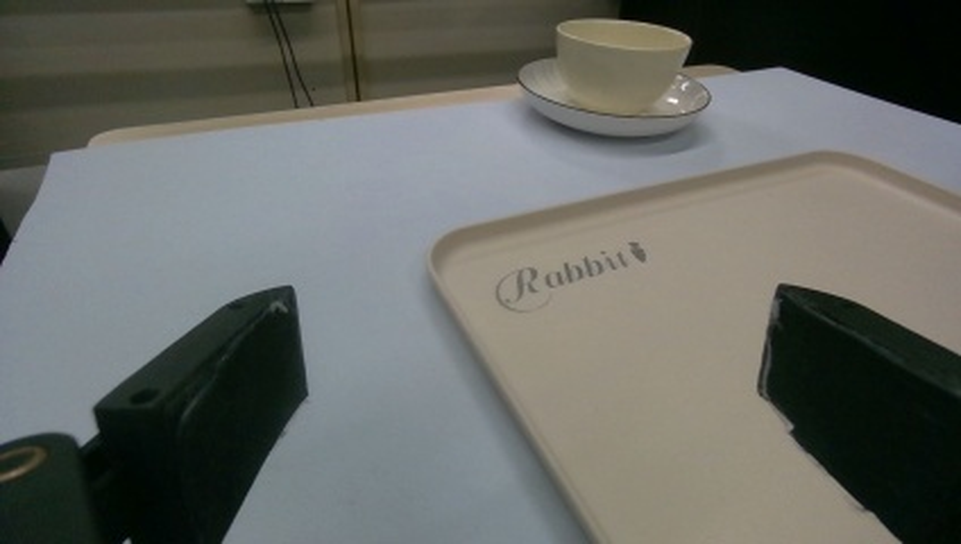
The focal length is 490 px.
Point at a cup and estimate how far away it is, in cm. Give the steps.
Position in the image: (622, 57)
Endpoints: (558, 62), (675, 71)
Apparent size = sqrt((675 - 558)^2 + (71 - 62)^2) = 117 px
Real size ≈ 10.1 cm
Distance = focal length * real size / apparent size = 490 * 10.1 / 117 = 42.3 cm
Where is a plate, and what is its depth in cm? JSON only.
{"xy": [538, 75], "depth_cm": 50.7}
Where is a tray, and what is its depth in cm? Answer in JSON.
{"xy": [608, 291], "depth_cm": 26.6}
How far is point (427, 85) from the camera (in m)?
1.622
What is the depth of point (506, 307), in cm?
25.2
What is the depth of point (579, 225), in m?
0.315
